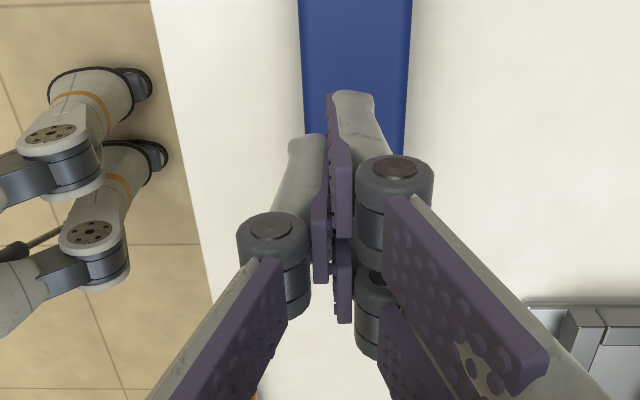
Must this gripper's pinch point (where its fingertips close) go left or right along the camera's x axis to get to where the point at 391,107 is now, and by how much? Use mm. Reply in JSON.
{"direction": "right", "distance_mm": 31}

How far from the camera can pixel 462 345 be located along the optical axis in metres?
0.062

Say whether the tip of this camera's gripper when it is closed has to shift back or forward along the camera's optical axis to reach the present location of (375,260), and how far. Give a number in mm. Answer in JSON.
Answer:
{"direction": "back", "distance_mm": 40}

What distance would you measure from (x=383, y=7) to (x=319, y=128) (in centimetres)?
6.1

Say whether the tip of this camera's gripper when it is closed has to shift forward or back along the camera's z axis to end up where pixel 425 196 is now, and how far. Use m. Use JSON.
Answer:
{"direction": "back", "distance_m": 0.047}

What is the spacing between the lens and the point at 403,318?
0.298 feet

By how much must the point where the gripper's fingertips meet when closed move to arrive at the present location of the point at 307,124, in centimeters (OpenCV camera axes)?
(-0.9, -3.3, 9.5)

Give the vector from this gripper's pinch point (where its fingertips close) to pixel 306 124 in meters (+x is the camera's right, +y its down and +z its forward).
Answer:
(-0.010, -0.033, 0.096)

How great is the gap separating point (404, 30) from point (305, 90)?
52 millimetres

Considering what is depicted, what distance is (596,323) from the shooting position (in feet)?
0.963

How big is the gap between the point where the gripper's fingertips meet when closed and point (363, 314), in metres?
0.042

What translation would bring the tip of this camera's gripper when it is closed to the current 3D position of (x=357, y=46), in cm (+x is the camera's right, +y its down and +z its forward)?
(1.4, -6.4, 7.3)

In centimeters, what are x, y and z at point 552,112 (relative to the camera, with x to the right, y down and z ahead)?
(12.5, -4.7, 24.7)

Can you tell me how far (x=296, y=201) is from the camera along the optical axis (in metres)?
0.105

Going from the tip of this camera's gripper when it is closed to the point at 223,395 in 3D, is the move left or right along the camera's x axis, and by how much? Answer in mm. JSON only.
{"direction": "left", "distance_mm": 18}

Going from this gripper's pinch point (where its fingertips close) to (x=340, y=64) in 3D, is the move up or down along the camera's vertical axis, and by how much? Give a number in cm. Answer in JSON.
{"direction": "up", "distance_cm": 5.7}

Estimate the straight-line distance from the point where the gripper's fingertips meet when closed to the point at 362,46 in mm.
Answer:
98

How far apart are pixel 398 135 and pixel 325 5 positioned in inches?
2.73

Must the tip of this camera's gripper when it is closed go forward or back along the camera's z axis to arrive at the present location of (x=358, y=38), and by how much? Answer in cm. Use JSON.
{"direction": "forward", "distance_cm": 7.2}

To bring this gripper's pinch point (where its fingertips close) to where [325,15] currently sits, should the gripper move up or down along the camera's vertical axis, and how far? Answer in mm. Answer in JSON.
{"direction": "up", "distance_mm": 75}
